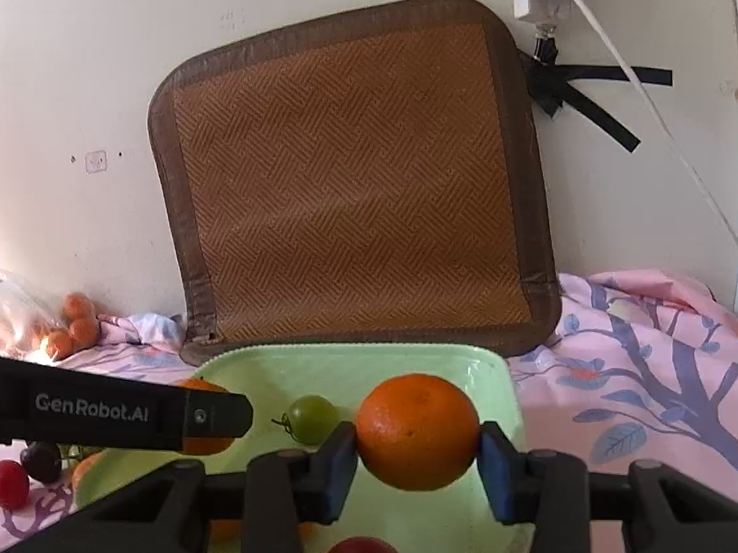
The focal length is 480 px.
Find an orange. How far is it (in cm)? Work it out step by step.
Location: (417, 427)
Opposite edges: (356, 432), (479, 432)
Size in pixels = 479 - 356 = 123 px
Actual size ~ 3.3 cm
Distance from the camera = focal length * actual size / size in pixels = 480 * 3.3 / 123 = 12.9 cm
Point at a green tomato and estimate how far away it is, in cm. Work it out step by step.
Location: (309, 418)
Opposite edges: (292, 438), (324, 398)
Size in pixels = sqrt((324 - 292)**2 + (438 - 398)**2) = 51 px
Actual size ~ 2.8 cm
Distance from the camera = focal length * actual size / size in pixels = 480 * 2.8 / 51 = 26.4 cm
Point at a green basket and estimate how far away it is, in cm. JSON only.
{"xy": [449, 526], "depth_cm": 19.9}
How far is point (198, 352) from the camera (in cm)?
41.7
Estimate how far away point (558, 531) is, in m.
0.066
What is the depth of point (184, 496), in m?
0.074
